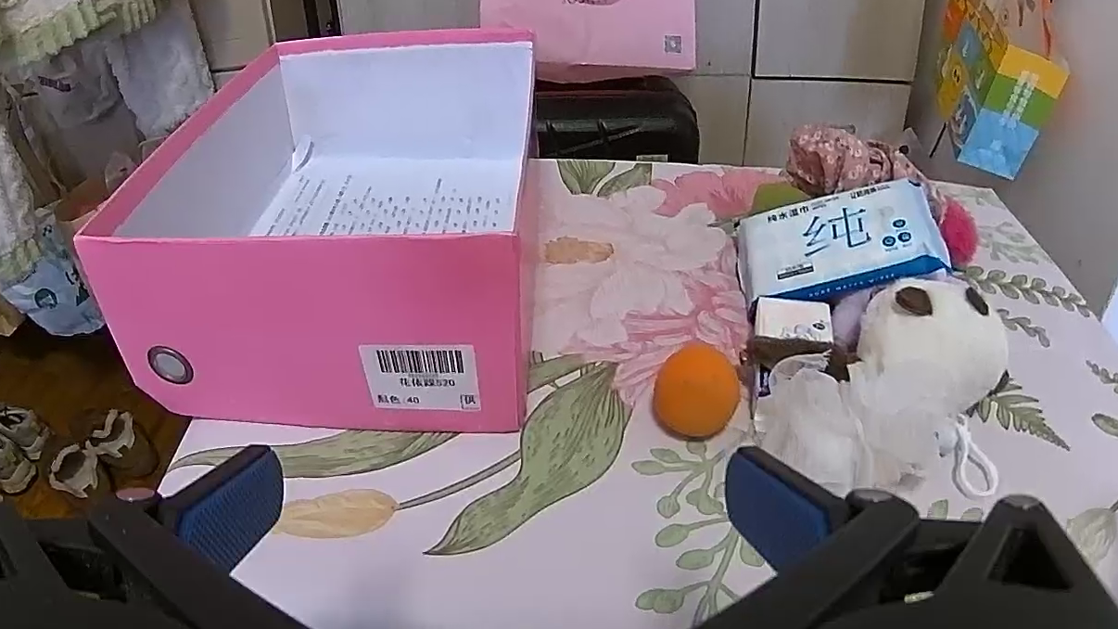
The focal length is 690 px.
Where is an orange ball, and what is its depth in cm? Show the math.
Pixel: (698, 391)
Edge pixels: (679, 438), (714, 346)
Size in the image = √((714 − 679)² + (438 − 346)²) = 98 px
Real size ≈ 4.5 cm
Depth = focal length × real size ÷ size in the image = 690 × 4.5 ÷ 98 = 31.7 cm
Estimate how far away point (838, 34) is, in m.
1.04
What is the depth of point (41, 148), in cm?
129.0
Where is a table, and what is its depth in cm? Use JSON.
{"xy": [582, 554], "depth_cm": 26.2}
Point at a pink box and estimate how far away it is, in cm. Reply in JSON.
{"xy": [304, 331], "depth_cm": 28.1}
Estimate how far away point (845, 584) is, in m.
0.07
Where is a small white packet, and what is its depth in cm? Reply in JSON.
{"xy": [795, 322], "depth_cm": 34.0}
